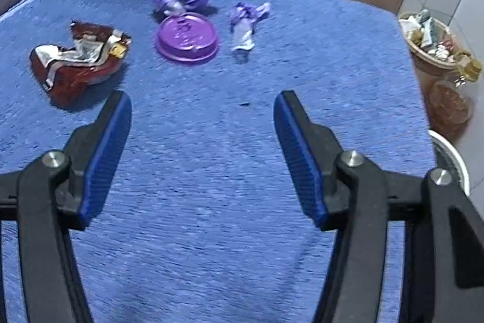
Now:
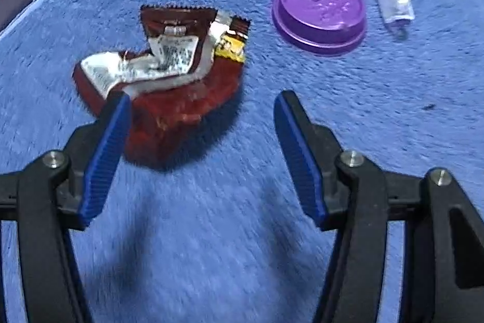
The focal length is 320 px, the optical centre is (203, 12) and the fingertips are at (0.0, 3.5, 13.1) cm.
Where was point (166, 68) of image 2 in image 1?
[83, 59]
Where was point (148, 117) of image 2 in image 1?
[67, 78]
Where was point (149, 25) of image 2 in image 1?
[75, 33]
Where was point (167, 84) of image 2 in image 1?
[79, 64]
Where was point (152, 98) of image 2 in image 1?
[70, 69]
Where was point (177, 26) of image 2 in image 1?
[91, 35]
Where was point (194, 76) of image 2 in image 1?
[96, 63]
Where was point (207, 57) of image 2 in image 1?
[105, 55]
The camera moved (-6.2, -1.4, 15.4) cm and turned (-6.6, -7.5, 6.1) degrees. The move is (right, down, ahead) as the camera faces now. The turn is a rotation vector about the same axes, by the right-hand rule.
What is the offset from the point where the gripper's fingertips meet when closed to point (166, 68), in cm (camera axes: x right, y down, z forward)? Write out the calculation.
In image 1: (83, 59)
Lens distortion: small
With the camera's turn undone = (83, 59) rotated by (6.6, 7.5, -6.1) degrees = (133, 30)
Shift in y = 30 - 68 = -38 px
Pixels from centre = 30 - 12 = 18 px
Depth = (focal length * move down - pixels from centre * move ahead) / shift = (320 * (-1.4) - 18 * 15.4) / (-38) = (-448 - 277.2) / (-38) = -725.2 / (-38) = 19.1 cm
Right of the camera = (x - centre x) * depth / focal length = (166 - 203) * 19.1 / 320 = -2.2 cm
Down from the camera = (y - centre y) * depth / focal length = (68 - 12) * 19.1 / 320 = 3.3 cm
Offset = (right, down, depth) - fingertips = (-2.2, 3.3, 19.1) - (0.0, 3.5, 13.1) = (-2.2, -0.2, 6.0) cm
Between the fingers? no
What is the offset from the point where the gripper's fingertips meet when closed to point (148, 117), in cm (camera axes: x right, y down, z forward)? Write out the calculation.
In image 1: (67, 78)
Lens distortion: too large to triangulate
Depth: about 16.3 cm
Right of the camera: about -2.9 cm
Down from the camera: about 5.6 cm
Offset = (right, down, depth) - fingertips = (-2.9, 5.6, 16.3) - (0.0, 3.5, 13.1) = (-2.9, 2.1, 3.2) cm
Between the fingers? no
